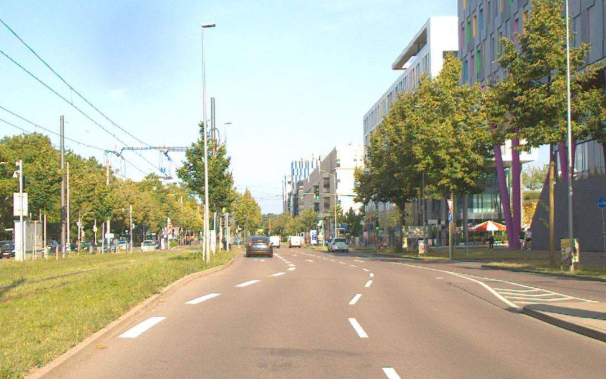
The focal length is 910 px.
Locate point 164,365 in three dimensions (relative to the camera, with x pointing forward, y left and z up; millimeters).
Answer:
(10147, 1557, -1891)

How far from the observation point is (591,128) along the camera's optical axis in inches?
1540

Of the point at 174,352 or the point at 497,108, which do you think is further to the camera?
the point at 497,108

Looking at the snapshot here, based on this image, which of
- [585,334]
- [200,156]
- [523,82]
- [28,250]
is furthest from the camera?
[28,250]

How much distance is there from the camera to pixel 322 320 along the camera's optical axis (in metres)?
15.5

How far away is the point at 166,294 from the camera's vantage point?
20419 mm

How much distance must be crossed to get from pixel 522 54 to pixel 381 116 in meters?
39.5

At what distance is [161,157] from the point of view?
61458 millimetres

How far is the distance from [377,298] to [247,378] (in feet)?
38.1

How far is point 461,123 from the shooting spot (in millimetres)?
57713

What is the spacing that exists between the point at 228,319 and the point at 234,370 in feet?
19.3

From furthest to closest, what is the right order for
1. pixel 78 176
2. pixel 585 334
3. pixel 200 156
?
1. pixel 78 176
2. pixel 200 156
3. pixel 585 334

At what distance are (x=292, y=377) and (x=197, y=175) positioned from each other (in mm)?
34932

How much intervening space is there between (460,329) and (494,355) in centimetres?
297

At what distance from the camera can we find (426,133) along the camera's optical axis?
58254 mm

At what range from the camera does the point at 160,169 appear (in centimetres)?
6122

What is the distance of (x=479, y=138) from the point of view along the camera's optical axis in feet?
188

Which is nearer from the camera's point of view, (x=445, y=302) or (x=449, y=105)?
(x=445, y=302)

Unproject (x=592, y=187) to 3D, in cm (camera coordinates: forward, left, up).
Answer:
(6305, -1998, 15)

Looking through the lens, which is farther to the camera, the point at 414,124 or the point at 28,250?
the point at 414,124

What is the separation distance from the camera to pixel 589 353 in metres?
11.4

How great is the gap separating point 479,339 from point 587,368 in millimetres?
2771

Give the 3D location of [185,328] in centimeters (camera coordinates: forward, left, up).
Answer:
(1411, 183, -207)
